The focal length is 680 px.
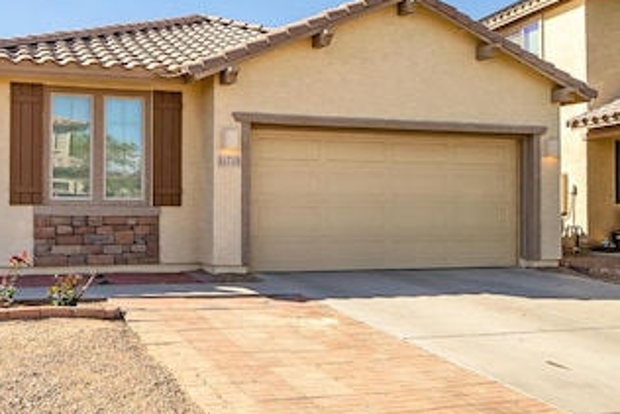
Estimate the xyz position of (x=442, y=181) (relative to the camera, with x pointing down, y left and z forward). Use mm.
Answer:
(-457, -2273, 12670)

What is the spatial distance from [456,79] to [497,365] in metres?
7.21

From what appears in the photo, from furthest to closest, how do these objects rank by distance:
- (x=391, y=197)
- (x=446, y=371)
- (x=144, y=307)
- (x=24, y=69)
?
(x=391, y=197) > (x=24, y=69) > (x=144, y=307) > (x=446, y=371)

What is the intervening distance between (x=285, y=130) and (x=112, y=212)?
3.15m

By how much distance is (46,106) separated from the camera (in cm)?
995

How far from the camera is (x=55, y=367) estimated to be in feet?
17.1

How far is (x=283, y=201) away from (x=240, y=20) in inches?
218

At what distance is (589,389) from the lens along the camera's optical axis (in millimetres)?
5783

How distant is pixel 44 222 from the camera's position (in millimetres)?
9994

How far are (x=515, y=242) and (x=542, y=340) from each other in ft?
20.2

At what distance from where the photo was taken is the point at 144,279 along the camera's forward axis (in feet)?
32.3

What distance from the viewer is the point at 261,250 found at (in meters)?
11.2

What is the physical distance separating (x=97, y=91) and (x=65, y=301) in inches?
166

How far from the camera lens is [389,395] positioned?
17.3 feet

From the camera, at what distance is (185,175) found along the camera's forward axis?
11024 millimetres

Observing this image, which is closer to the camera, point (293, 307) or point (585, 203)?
point (293, 307)

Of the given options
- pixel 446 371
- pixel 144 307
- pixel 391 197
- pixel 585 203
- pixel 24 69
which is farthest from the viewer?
pixel 585 203

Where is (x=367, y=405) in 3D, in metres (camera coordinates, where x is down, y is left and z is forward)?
(1.42, -0.39, 5.02)

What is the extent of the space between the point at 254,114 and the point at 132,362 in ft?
19.3

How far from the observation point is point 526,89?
1301 centimetres

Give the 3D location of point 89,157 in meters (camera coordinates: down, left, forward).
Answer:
(-0.78, 3.49, 10.34)

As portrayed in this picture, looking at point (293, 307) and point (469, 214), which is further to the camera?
point (469, 214)
